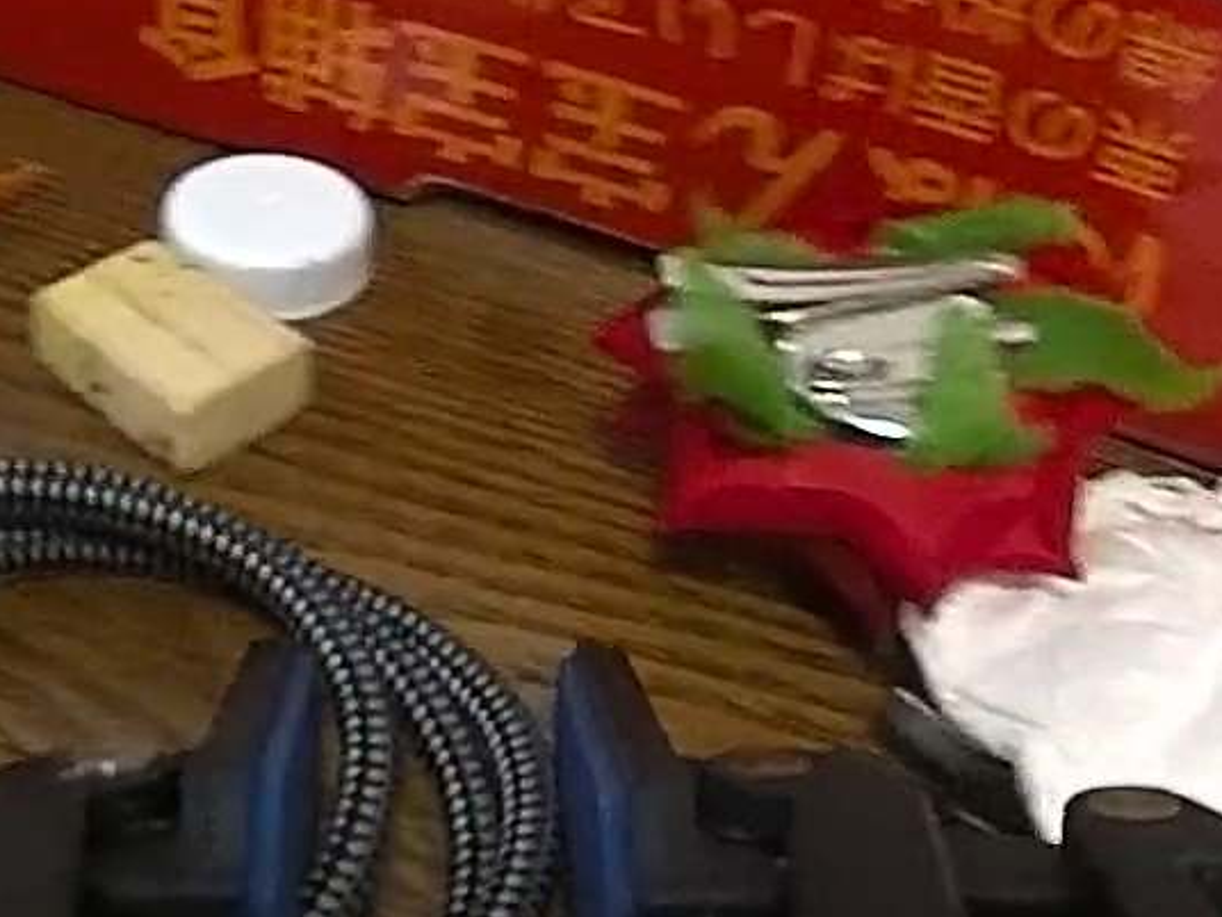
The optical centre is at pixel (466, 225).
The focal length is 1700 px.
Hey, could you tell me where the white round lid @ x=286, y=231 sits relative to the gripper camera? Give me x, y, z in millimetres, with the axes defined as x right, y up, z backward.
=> (-21, 8, -237)
